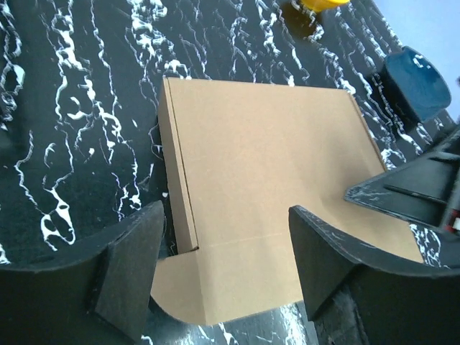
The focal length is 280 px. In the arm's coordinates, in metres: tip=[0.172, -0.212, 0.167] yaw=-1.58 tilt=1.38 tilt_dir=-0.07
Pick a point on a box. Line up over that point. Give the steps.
Box: at (253, 151)
Spot straight below the gripper: (189, 251)
Gap right in the image ~ 0.057 m
Gap up in the image ~ 0.107 m
Image right, in the arm's axes = (cos(yaw), sin(yaw)) = (cos(-1.58), sin(-1.58)) = (-0.009, -1.000)
Image up, in the arm's axes = (-sin(yaw), cos(yaw)) = (1.000, -0.009)
Move = gap right * image right + gap up * image up = 0.057 * (-0.009, -1.000) + 0.107 * (1.000, -0.009) = (0.106, -0.058) m
Target = tip + move = (0.172, -0.212) + (0.106, -0.058) = (0.278, -0.270) m
Length of the move = sqrt(0.106**2 + (-0.058)**2) = 0.121 m
Lined up to begin with (within 0.02 m)? 0.121 >= 0.02, so no
